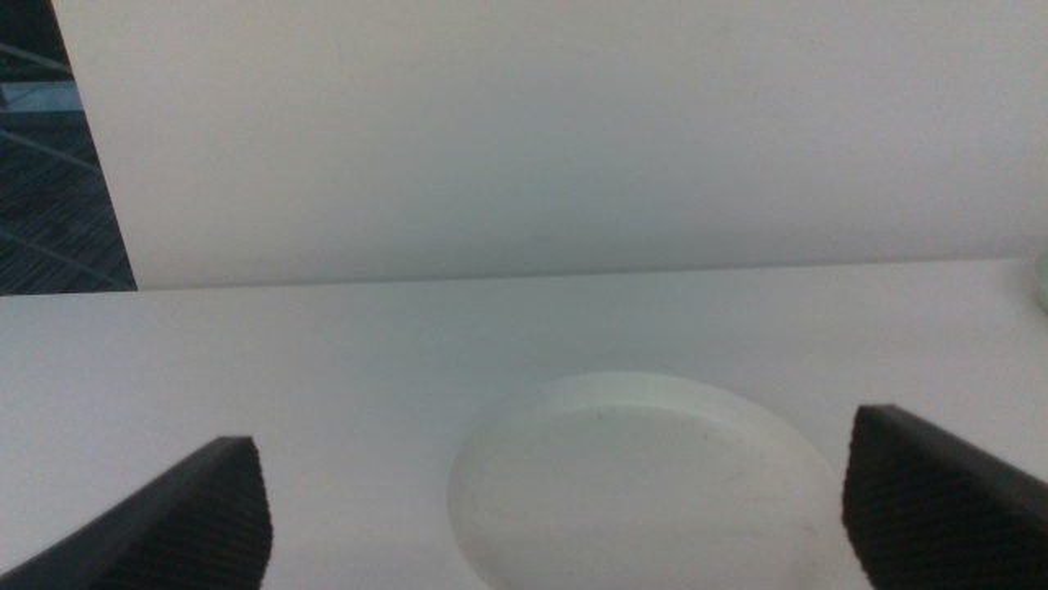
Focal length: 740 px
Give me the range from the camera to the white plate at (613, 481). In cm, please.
about 37.5 cm
